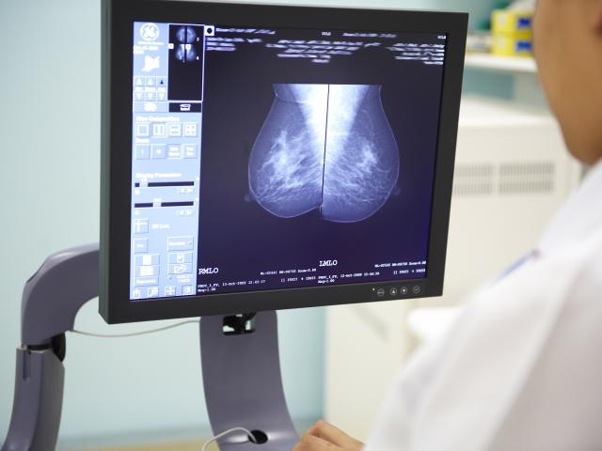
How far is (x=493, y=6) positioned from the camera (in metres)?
2.57

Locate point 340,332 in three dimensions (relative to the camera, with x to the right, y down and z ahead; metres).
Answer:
(0.11, 0.29, 2.44)

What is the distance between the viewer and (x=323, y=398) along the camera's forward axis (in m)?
2.67

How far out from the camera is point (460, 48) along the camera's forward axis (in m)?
1.01

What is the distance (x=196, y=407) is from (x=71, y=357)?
378 millimetres

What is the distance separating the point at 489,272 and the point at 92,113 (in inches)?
42.6

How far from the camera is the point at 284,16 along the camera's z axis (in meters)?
0.92

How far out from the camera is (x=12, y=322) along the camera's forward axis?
2384 mm

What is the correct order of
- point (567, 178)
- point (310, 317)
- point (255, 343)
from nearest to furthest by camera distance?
point (255, 343) → point (567, 178) → point (310, 317)

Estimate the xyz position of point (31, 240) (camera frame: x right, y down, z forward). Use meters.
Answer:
(-0.70, 0.04, 2.36)

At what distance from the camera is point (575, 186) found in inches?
82.9

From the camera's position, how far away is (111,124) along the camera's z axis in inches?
34.8

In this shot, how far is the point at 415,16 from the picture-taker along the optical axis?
975 mm

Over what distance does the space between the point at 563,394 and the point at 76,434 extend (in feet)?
7.08

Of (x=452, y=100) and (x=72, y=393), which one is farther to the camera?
(x=72, y=393)

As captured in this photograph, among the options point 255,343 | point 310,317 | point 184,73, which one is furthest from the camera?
point 310,317

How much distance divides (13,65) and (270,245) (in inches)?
60.4

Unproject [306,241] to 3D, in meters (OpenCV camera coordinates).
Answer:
(0.01, 0.02, 1.00)

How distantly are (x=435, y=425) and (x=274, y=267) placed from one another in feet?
1.56

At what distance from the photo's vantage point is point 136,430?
252 cm

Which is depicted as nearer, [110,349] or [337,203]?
[337,203]

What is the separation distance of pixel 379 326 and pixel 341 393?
1.14 feet
